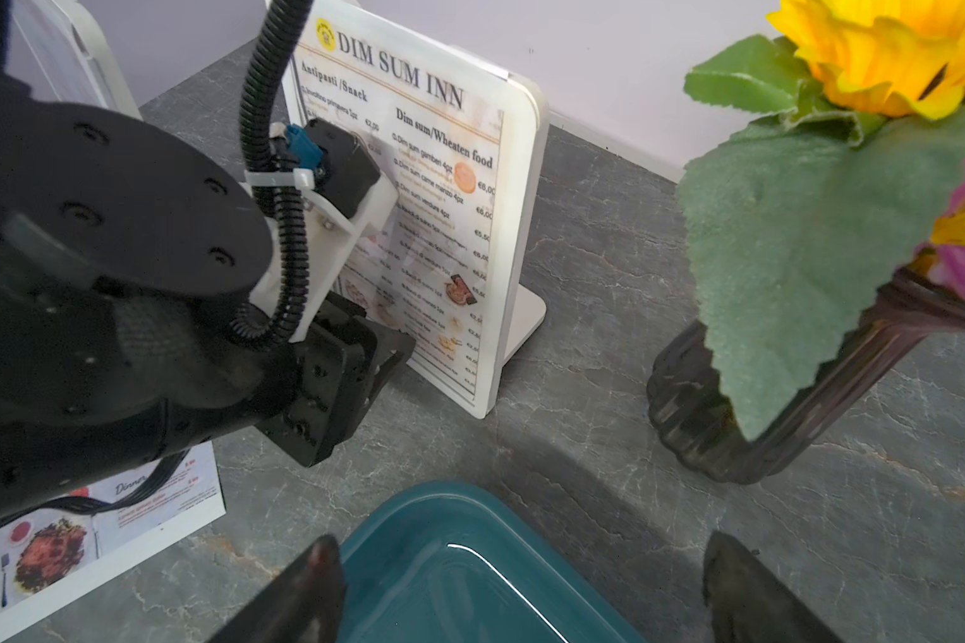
**Straight-line check: does the Special Menu holder located at x=449, y=120 lie within 300 millimeters of the fingertips?
(A) Yes
(B) No**
(A) Yes

**The Special Menu holder located at x=449, y=120 stays put; if you carried the sunflower located at x=895, y=33 there, would you move it right or left across the image?
(A) left
(B) right**
(A) left

**Approaching the sunflower located at x=895, y=33: gripper down or up in the image?
(A) up
(B) down**
(A) up

**Moving 100 millimeters along the pointing direction, do the gripper's fingertips overshoot the sunflower located at x=895, y=33?
(A) Yes
(B) No**
(A) Yes

